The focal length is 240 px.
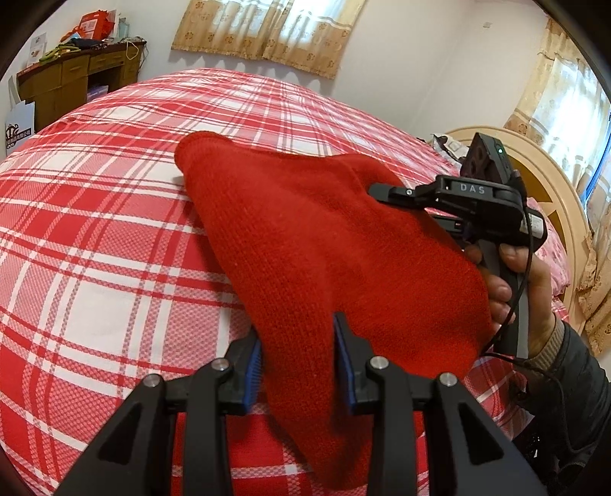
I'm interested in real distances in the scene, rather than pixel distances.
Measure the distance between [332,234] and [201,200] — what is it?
0.083 meters

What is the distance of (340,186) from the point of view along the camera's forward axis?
16.9 centimetres

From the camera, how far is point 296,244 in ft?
0.351

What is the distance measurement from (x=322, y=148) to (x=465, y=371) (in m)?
0.380

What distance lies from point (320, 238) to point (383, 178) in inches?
3.60

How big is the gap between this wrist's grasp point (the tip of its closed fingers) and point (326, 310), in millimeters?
36

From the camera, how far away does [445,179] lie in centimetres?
13.1

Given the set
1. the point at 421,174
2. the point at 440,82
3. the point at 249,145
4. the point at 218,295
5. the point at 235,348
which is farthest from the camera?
the point at 440,82

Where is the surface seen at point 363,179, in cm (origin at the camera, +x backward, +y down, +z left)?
(-17.7, -6.5, -5.3)

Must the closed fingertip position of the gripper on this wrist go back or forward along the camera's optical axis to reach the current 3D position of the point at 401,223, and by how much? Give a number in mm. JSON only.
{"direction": "forward", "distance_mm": 30}

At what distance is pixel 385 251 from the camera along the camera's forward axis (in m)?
0.156

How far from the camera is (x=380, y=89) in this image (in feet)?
5.476

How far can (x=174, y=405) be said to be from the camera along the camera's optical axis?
62mm

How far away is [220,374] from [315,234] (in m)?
0.096

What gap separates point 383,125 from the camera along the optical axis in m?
1.036

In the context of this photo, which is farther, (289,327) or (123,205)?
(123,205)

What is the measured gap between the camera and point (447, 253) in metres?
0.149

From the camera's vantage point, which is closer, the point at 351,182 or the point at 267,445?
the point at 267,445

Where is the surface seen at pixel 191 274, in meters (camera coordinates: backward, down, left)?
(-0.143, 0.010, 0.071)

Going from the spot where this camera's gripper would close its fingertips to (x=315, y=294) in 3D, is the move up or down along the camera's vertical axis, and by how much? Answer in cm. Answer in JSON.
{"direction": "up", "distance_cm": 2.0}

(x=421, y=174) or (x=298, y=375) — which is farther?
(x=421, y=174)

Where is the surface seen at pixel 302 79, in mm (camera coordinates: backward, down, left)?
(-1621, -1606, -34)

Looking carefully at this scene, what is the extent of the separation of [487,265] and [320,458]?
18.6cm

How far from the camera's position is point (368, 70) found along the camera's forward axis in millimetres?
1529

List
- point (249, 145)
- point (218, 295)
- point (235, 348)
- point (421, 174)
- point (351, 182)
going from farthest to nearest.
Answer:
point (421, 174), point (249, 145), point (351, 182), point (218, 295), point (235, 348)

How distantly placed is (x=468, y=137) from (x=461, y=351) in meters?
1.888

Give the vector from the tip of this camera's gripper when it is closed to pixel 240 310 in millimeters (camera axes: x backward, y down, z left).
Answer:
(-12, -3, 36)
